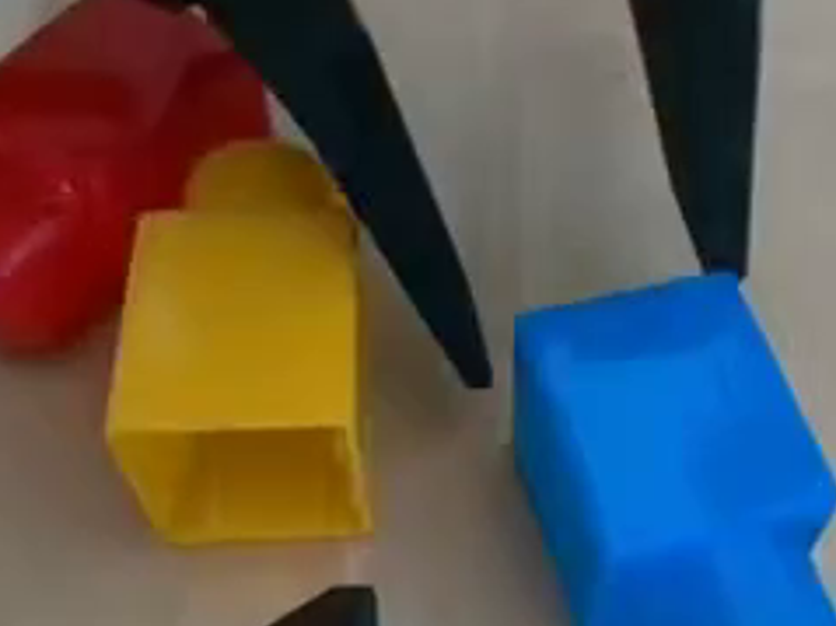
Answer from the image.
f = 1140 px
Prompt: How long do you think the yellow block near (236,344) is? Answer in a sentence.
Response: The longest visible dimension of the yellow block near (236,344) is 5.8 centimeters.

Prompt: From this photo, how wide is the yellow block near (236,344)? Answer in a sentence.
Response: The real-world width of the yellow block near (236,344) is close to 3.1 centimeters.

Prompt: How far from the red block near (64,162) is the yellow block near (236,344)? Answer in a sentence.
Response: A straight line from the yellow block near (236,344) to the red block near (64,162) would be 4.6 centimeters long.

